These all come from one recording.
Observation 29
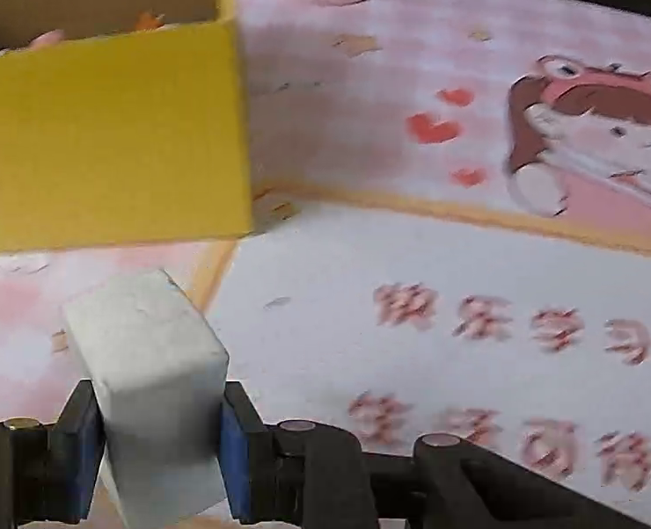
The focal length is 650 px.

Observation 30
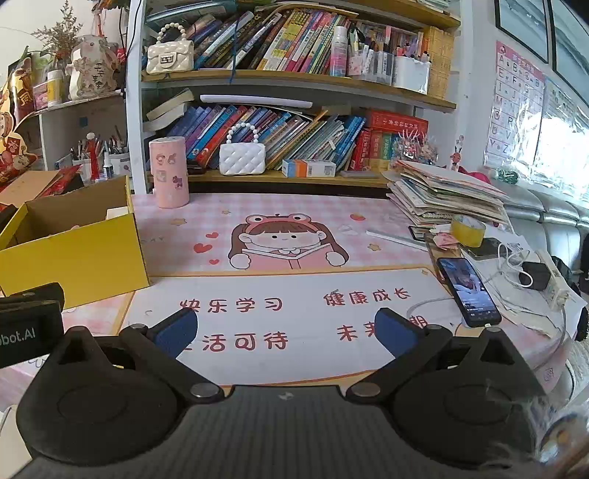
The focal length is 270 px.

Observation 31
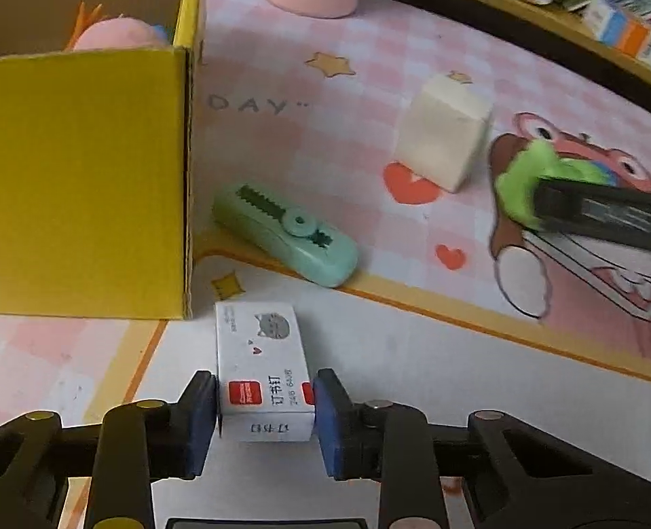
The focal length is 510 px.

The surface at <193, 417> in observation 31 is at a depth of 0.104 m.
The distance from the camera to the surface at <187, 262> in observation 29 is 0.329 m.
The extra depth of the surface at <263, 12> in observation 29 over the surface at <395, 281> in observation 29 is 0.227 m.
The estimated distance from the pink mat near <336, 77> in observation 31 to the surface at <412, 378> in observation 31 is 0.227 m.
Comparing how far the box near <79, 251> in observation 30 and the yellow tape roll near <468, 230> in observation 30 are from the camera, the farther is the yellow tape roll.
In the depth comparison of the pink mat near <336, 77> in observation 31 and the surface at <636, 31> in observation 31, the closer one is the pink mat near <336, 77> in observation 31.
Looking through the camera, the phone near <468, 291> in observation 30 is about 0.382 m away.
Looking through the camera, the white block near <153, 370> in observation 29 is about 0.117 m away.
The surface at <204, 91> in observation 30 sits 0.692 m from the camera.
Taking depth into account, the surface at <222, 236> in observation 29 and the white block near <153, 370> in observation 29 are 0.227 m apart.
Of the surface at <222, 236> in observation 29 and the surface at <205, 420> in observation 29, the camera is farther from the surface at <222, 236> in observation 29.
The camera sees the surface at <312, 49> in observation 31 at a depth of 0.361 m.
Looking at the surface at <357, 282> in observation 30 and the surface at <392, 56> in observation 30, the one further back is the surface at <392, 56> in observation 30.
